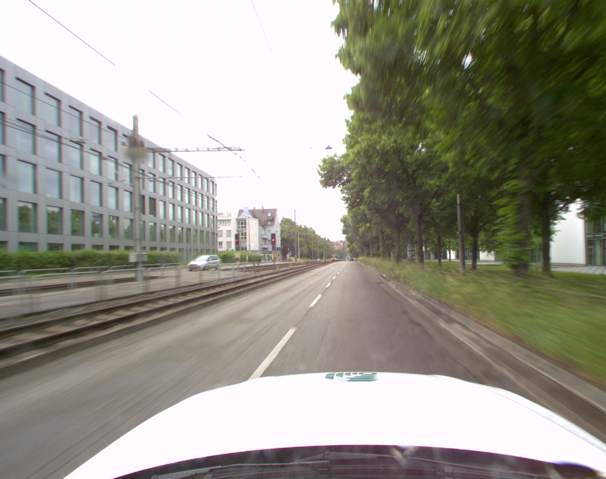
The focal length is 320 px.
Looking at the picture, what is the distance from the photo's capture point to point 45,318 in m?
9.04

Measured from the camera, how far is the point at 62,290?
1615cm

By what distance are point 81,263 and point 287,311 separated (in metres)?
26.5

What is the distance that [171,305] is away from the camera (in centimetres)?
1149

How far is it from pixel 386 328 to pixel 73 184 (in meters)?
40.0

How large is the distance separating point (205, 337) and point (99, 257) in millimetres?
28222

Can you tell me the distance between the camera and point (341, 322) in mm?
7284

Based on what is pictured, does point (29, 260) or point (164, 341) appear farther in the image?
point (29, 260)

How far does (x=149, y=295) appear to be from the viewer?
1310cm

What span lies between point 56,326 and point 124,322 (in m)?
1.47

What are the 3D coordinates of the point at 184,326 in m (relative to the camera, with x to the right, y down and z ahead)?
(-2.54, 1.91, 7.40)

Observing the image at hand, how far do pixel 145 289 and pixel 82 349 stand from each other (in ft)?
31.2

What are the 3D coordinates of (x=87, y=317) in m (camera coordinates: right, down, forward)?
(-5.45, 2.00, 9.01)

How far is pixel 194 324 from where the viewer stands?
25.2 feet

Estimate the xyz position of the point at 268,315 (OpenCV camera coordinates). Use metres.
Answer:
(-0.85, 1.98, 8.52)

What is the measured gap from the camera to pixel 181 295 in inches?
533

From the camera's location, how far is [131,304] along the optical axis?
10.7 metres

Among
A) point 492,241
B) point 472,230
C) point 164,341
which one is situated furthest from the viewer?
point 492,241

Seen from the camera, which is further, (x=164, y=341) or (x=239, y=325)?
(x=239, y=325)

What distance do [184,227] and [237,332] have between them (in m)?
54.7

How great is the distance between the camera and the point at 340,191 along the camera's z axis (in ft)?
64.5

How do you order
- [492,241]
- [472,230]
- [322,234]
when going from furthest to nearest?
1. [322,234]
2. [492,241]
3. [472,230]
